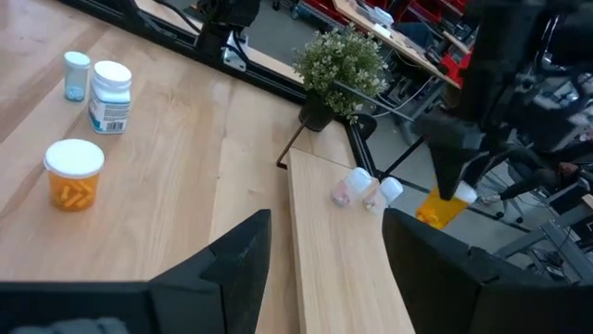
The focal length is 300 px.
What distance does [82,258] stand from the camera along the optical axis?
285 mm

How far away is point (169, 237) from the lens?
1.123 ft

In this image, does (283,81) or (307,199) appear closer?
(307,199)

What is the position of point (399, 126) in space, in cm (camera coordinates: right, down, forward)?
(114.1, -46.0, 333.0)

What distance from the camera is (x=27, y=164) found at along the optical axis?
317 mm

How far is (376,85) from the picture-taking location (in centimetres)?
56.0

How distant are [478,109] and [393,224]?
0.275m

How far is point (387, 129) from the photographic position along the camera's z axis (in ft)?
10.396

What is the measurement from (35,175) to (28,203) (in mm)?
35

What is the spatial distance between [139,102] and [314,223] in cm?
32.4

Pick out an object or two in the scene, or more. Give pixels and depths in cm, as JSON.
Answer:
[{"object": "held bottle", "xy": [444, 206], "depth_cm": 35.8}]

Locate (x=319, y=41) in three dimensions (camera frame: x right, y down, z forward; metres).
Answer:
(0.040, -0.234, 0.550)

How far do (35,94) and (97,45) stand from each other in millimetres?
163

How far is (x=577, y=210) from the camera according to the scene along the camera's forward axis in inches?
82.56

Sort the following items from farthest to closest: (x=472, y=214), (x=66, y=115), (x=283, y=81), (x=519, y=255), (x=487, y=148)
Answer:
(x=472, y=214) → (x=519, y=255) → (x=283, y=81) → (x=66, y=115) → (x=487, y=148)

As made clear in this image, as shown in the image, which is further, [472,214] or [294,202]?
[472,214]

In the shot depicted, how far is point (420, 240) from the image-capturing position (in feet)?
0.259

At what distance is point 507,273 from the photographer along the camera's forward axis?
6.0 cm
